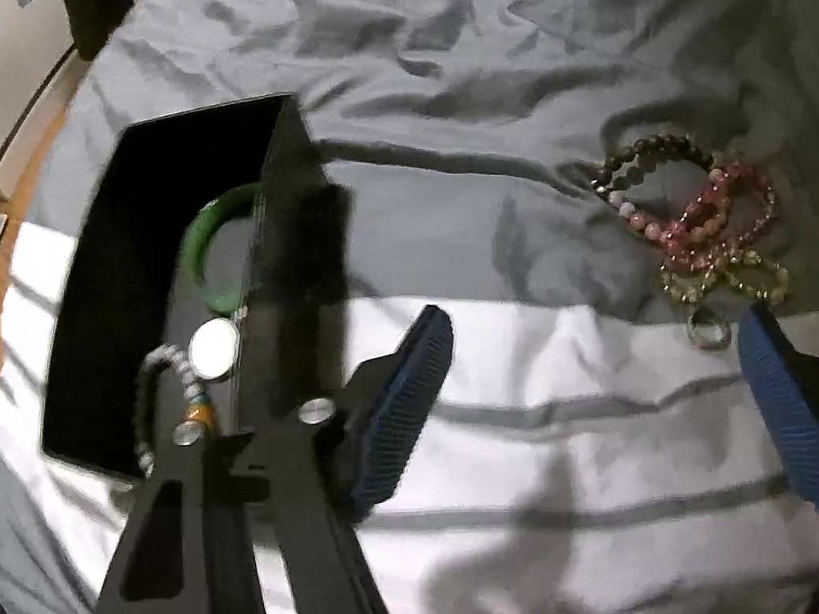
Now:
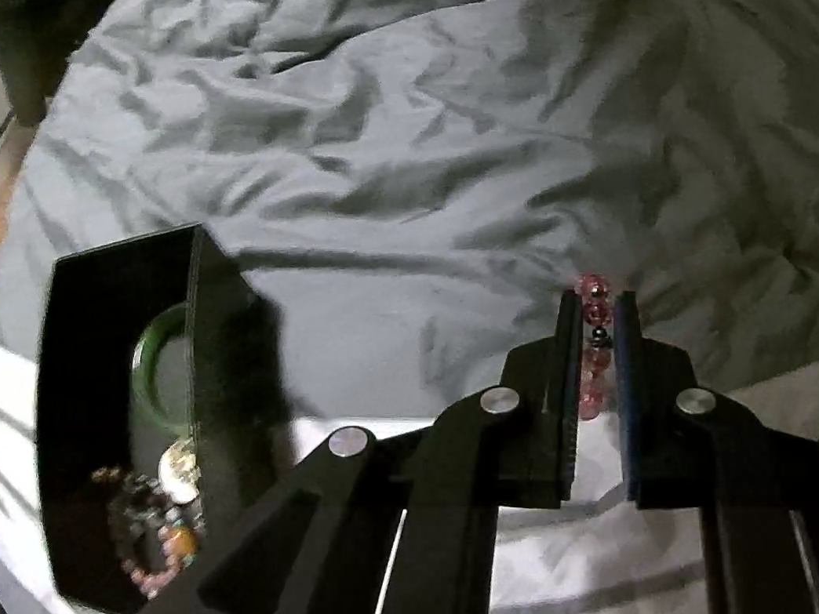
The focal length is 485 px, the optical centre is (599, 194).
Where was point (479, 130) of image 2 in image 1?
[570, 51]
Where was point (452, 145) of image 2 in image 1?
[544, 59]
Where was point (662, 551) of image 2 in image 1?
[714, 466]
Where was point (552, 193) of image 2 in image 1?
[635, 112]
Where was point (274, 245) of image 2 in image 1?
[354, 138]
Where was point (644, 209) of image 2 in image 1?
[717, 137]
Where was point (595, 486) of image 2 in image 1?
[652, 391]
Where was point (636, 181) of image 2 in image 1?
[714, 113]
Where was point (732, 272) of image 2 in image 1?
[799, 208]
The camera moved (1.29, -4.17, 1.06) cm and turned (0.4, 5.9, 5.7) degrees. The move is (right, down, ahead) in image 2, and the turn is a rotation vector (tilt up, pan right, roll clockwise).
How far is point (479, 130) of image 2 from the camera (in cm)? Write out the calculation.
In image 1: (570, 51)
Lens distortion: small
Without the rotation = (570, 51) rotated by (-0.4, -5.9, -5.7) degrees = (505, 59)
Shift in y = 59 - 130 = -71 px
Pixels from centre = 59 - 194 = -135 px
Depth = (focal length · move down - pixels from centre · move ahead) / shift = (485 · (-4.17) - (-135) · 1.06) / (-71) = (-2022.45 - (-143.1)) / (-71) = -1879.35 / (-71) = 26.5 cm
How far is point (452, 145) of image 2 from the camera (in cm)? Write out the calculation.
In image 1: (544, 59)
Lens distortion: small
Without the rotation = (544, 59) rotated by (-0.4, -5.9, -5.7) degrees = (480, 69)
Shift in y = 69 - 145 = -76 px
Pixels from centre = 69 - 194 = -125 px
Depth = (focal length · move down - pixels from centre · move ahead) / shift = (485 · (-4.17) - (-125) · 1.06) / (-76) = (-2022.45 - (-132.5)) / (-76) = -1889.95 / (-76) = 24.9 cm
